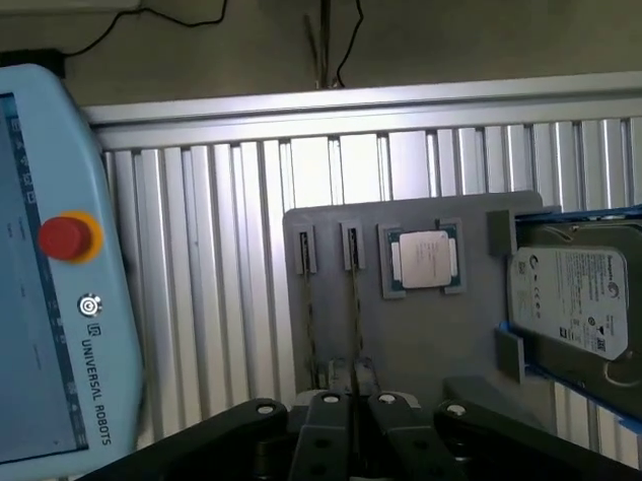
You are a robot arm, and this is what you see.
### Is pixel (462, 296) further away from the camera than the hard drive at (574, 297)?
yes

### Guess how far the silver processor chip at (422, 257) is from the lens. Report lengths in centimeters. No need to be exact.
30 cm

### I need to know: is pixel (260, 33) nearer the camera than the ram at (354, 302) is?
no

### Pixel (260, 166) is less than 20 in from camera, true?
yes

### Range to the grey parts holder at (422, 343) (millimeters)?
316 mm

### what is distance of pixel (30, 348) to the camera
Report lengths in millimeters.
287 mm

